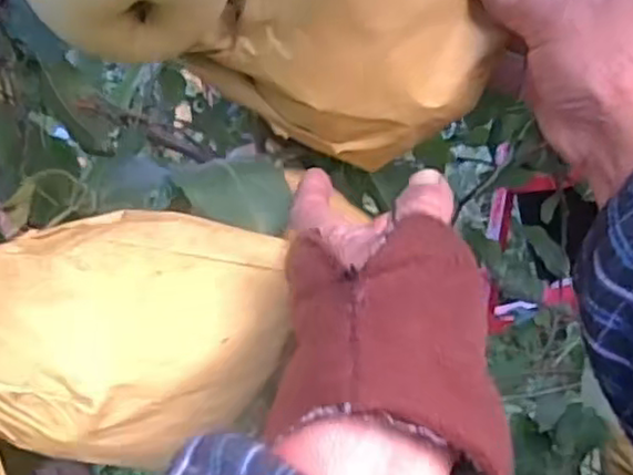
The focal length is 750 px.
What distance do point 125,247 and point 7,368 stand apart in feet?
0.175

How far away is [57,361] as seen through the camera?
0.237 meters

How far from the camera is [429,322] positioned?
0.669 feet

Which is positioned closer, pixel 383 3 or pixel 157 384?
pixel 157 384

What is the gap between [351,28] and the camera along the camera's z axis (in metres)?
0.296

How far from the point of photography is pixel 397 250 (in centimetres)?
21.8

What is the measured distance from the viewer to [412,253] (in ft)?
0.712

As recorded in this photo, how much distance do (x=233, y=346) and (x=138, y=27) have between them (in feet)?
0.400

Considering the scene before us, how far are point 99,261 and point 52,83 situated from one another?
409 mm

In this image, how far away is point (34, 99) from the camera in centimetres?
61.0

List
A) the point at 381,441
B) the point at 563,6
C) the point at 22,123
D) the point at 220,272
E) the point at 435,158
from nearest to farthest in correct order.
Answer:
1. the point at 381,441
2. the point at 220,272
3. the point at 563,6
4. the point at 22,123
5. the point at 435,158

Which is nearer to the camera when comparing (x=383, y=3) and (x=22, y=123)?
(x=383, y=3)

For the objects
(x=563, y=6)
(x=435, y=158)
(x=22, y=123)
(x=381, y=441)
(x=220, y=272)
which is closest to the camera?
(x=381, y=441)

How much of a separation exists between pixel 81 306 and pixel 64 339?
1.2 centimetres

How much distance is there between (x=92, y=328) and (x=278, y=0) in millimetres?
147

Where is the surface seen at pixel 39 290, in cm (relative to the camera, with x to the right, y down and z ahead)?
(-8.7, 1.7, 23.3)

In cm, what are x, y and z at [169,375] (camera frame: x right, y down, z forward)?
(-5.1, 4.8, 25.5)

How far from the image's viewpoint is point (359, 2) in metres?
0.292

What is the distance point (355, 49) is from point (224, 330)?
124 millimetres

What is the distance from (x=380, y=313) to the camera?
208 millimetres

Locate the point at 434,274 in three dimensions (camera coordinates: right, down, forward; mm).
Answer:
(34, 11, 214)

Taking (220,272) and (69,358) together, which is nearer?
(69,358)

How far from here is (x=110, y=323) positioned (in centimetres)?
24.1
